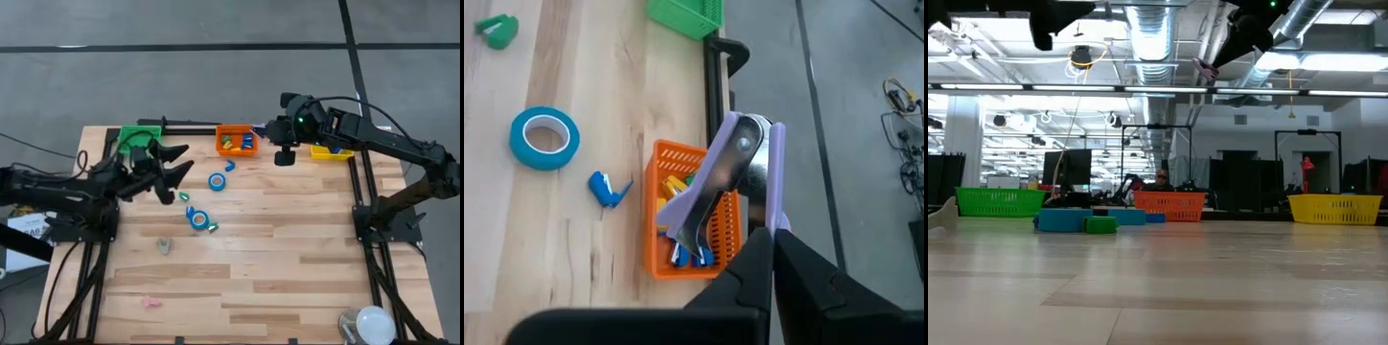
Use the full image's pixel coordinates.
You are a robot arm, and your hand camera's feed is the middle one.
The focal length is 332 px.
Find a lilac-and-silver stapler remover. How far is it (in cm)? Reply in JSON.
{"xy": [742, 167], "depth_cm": 11.4}
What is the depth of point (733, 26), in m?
1.98
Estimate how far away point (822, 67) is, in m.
2.46
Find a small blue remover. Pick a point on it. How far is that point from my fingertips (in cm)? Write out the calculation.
Where the fingertips would meet: at (772, 241), depth: about 10.9 cm
Small blue remover: at (608, 189), depth: about 36.3 cm
Ahead = object depth - fingertip depth = 36.3 - 10.9 = 25.4 cm
Right of the fingertips: about -15.6 cm
Down from the fingertips: about -1.4 cm
Total distance = sqrt(ahead^2 + right^2 + down^2) = sqrt(25.4^2 + (-15.6)^2 + (-1.4)^2) = 29.8 cm
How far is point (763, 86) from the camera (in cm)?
197.6
